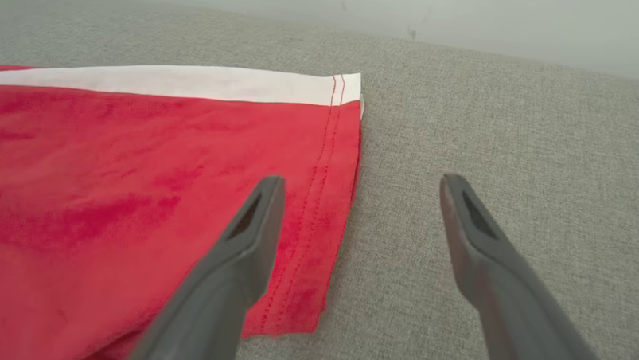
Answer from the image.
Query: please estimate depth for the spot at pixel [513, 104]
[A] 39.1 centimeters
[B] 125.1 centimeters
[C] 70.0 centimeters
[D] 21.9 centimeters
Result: D
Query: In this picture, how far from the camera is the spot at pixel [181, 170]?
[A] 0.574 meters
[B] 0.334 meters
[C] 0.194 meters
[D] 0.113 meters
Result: C
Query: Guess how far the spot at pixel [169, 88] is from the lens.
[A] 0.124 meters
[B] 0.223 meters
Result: B
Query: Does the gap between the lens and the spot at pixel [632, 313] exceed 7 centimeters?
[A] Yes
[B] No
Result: A
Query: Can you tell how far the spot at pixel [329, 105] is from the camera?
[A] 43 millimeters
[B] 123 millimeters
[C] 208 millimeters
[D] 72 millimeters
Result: C
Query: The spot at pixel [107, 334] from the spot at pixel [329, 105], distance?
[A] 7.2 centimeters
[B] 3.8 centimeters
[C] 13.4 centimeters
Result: C
